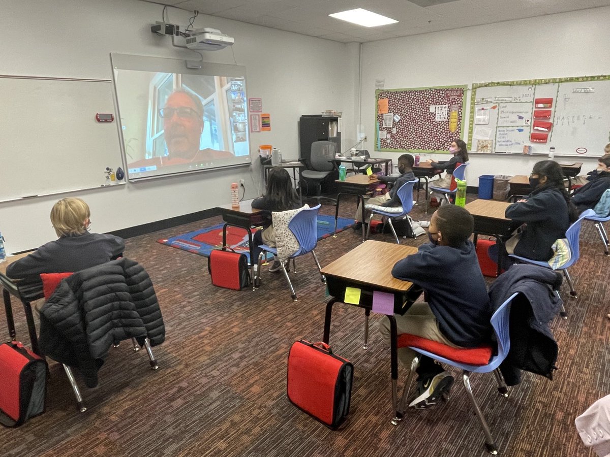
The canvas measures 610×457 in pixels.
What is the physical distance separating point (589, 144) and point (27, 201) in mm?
7799

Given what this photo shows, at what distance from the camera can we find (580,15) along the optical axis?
19.6ft

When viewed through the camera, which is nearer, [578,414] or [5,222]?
[578,414]

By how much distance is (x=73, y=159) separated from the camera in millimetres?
4457

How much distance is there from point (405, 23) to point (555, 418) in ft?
20.5

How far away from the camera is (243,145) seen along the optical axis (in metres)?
6.45

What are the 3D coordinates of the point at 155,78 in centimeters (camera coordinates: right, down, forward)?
(-193, -194, 512)

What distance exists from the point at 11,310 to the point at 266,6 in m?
4.56

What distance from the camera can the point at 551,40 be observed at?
20.5 ft

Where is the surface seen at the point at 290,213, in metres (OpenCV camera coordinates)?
(-0.12, -0.12, 3.20)

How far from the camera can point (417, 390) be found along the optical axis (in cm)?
207

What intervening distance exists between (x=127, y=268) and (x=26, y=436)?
0.94m

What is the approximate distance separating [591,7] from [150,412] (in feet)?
25.0

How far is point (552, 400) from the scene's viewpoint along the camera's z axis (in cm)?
212

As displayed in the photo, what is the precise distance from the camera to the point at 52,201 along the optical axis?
4.38 metres

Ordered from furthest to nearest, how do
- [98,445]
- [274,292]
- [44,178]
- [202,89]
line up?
[202,89], [44,178], [274,292], [98,445]

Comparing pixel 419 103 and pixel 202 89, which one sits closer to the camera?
pixel 202 89

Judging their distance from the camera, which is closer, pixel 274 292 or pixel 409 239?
pixel 274 292

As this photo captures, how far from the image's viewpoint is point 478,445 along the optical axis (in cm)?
185

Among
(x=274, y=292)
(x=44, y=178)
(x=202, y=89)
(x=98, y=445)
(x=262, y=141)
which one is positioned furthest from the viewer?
(x=262, y=141)

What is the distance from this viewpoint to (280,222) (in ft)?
10.5

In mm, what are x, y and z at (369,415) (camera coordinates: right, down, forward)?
(334, 971, 2051)
